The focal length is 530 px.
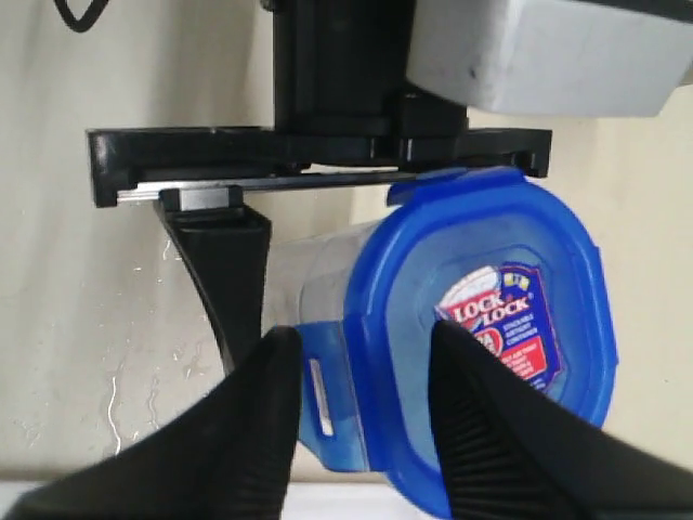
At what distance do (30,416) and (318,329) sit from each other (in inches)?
7.07

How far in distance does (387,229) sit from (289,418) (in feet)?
0.150

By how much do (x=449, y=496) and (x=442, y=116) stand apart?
9.1 centimetres

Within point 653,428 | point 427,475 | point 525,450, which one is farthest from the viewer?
point 653,428

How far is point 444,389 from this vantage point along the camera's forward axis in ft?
0.336

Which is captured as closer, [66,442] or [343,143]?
[343,143]

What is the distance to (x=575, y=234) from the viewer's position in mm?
143

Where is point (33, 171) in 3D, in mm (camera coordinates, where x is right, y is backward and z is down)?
(-138, -238, -29)

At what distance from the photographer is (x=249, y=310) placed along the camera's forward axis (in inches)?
5.51

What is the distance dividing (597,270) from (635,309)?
1.085 feet

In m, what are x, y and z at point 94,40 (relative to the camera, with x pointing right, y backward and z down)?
(-0.116, -0.250, -0.092)

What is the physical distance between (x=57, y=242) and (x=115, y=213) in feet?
0.089

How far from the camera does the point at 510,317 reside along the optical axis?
0.136m

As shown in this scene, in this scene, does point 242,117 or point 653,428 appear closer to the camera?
point 242,117

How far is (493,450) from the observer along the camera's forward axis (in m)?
0.073

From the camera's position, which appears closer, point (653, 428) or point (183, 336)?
point (183, 336)

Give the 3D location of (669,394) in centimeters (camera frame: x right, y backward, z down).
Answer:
(27.0, -44.9, 13.1)

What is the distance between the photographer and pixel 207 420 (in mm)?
77

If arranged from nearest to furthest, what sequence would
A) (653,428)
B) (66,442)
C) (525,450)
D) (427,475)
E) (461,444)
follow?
(525,450), (461,444), (427,475), (66,442), (653,428)

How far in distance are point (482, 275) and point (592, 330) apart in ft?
0.130

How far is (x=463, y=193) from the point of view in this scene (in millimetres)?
128

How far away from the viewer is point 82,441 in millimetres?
246

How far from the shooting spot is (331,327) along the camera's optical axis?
0.124 metres
